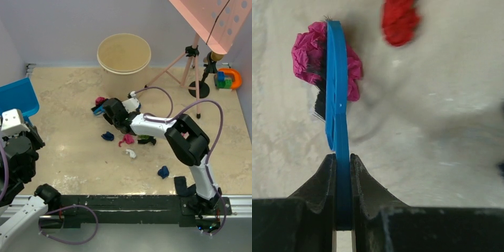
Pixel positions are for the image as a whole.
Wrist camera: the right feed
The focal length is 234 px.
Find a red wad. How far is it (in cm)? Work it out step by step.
Location: (398, 19)
Edge pixels: (381, 23), (419, 23)
Span in the image = 419 − 381 = 38 px
True span ≈ 2.5 cm
Depth = focal length × true span ÷ span in the image = 234 × 2.5 ÷ 38 = 15.4 cm
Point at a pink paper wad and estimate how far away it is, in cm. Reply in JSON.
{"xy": [302, 59], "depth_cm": 19.9}
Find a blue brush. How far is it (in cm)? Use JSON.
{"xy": [336, 102], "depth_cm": 13.5}
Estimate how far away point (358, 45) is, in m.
0.192
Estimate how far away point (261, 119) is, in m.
0.344
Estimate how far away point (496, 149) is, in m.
0.136
